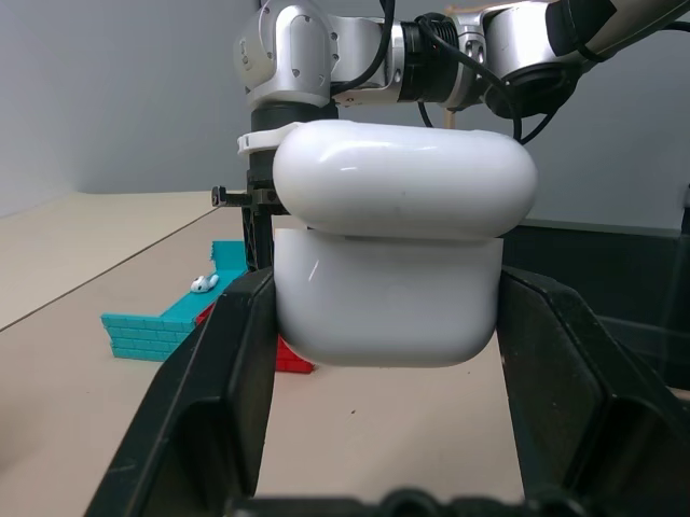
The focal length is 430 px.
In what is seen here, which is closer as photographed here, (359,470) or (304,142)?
(304,142)

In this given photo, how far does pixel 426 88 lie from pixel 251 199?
15.4cm

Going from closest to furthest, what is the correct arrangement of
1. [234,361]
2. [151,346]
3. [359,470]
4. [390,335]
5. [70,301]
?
[234,361], [390,335], [359,470], [151,346], [70,301]

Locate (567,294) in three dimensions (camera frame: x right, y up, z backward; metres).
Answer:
(0.039, -0.006, -0.075)

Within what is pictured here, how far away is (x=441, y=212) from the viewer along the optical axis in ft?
0.249

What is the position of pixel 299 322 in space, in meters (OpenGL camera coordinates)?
(-0.009, -0.013, -0.086)

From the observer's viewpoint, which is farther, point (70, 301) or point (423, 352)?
point (70, 301)

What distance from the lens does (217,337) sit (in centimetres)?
6.7

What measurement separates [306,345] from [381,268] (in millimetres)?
22

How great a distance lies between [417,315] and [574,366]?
0.031 m

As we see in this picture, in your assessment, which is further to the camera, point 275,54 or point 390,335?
point 275,54

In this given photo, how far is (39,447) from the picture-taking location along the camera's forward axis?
0.208 meters

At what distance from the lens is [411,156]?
73 millimetres

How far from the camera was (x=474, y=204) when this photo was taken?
0.075 meters

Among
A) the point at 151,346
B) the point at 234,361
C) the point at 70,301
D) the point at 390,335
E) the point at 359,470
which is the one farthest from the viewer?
the point at 70,301

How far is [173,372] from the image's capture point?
0.209 feet

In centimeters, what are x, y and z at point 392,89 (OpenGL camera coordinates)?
(3.4, 12.1, -29.8)

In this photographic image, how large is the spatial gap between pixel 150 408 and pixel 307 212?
0.040 meters

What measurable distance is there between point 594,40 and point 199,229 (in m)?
0.460

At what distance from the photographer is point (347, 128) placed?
0.075m

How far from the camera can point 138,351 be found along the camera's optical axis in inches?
10.75

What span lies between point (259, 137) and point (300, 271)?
0.579ft

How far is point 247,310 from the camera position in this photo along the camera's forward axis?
0.242 ft
